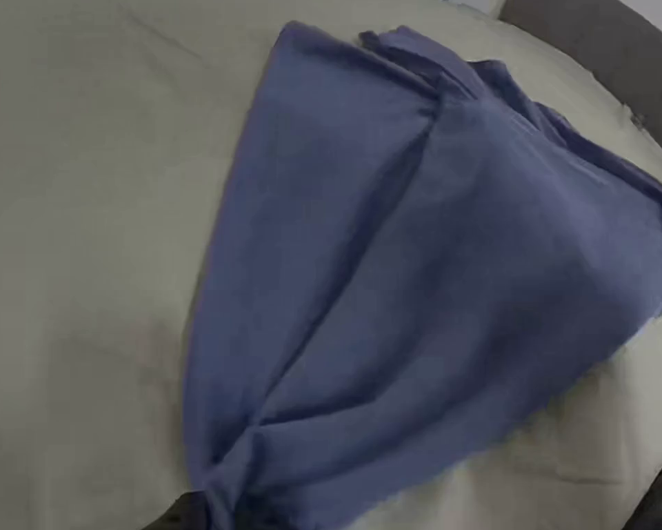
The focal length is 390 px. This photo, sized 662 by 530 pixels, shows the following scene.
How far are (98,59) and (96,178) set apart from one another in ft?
0.49

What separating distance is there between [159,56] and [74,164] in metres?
0.14

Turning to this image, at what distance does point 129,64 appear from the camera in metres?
0.24

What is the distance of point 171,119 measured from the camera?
8.16 inches

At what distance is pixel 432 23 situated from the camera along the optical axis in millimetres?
635

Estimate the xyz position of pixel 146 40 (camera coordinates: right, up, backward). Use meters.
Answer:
(-0.138, 0.197, -0.274)

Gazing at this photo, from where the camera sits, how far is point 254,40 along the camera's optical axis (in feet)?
1.04

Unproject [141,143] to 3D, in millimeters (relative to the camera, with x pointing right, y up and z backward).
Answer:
(-97, 69, -188)

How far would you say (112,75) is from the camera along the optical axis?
0.23 metres

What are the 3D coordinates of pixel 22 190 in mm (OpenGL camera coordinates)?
(-142, 43, -145)

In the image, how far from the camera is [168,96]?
0.725ft

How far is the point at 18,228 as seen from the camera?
0.14 metres

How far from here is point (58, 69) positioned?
0.22 metres

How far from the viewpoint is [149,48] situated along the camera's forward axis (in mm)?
264
